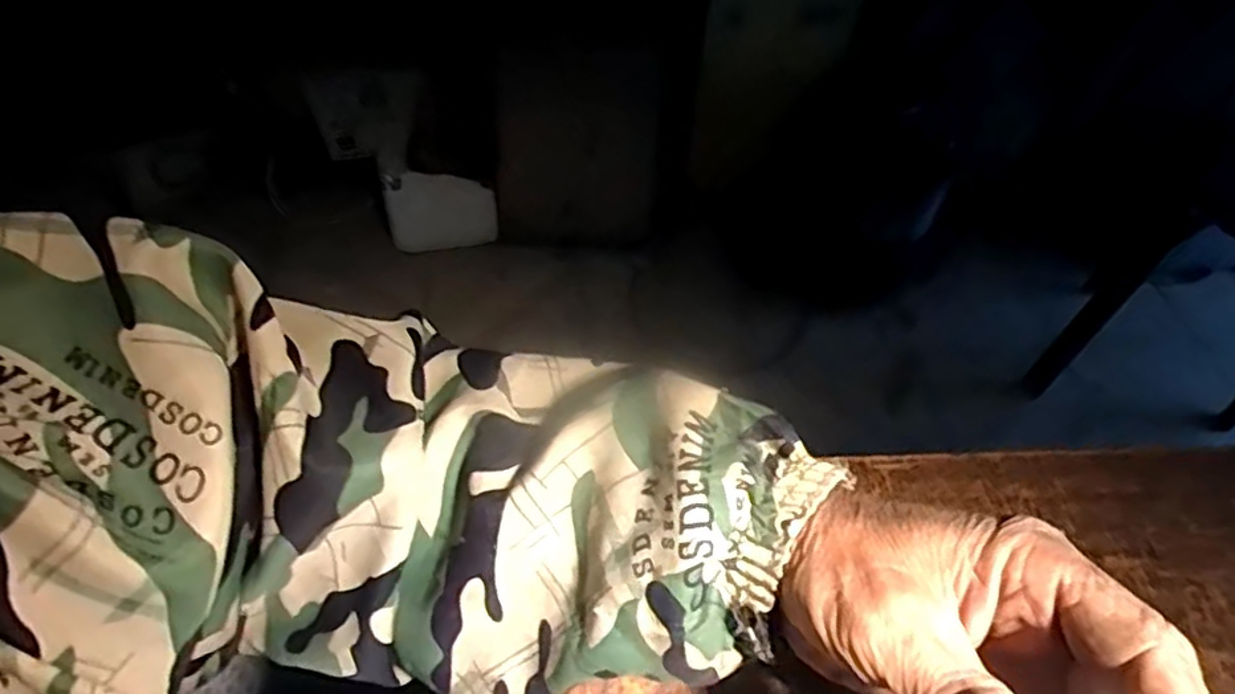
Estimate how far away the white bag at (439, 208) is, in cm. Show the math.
Edge pixels: (386, 212), (497, 213)
True size: about 21.8 cm
Size in the image = sqrt((497 - 386)^2 + (213 - 212)^2) = 111 px
Focal length: about 810 px
Depth = focal length * true size / size in the image = 810 * 21.8 / 111 = 159.1 cm
